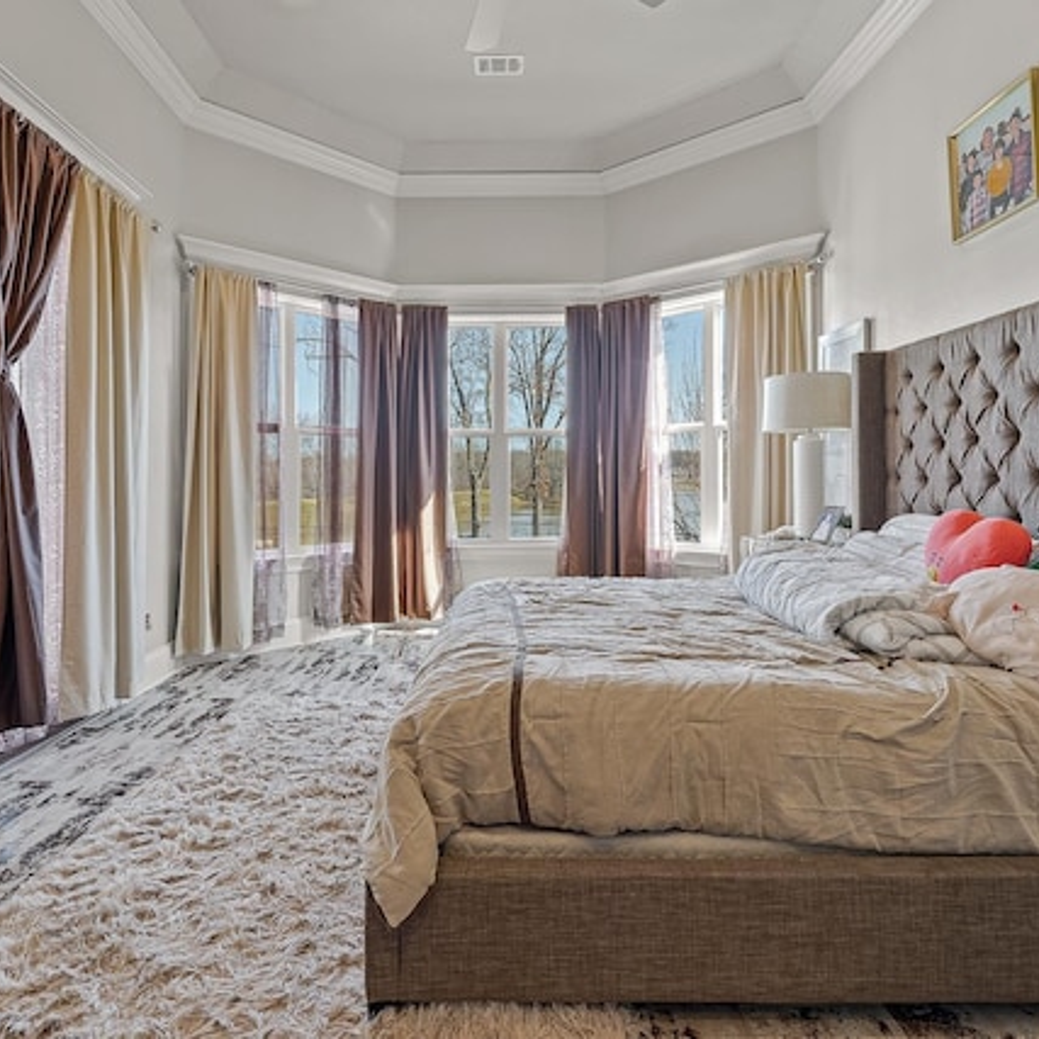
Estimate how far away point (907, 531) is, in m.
2.670
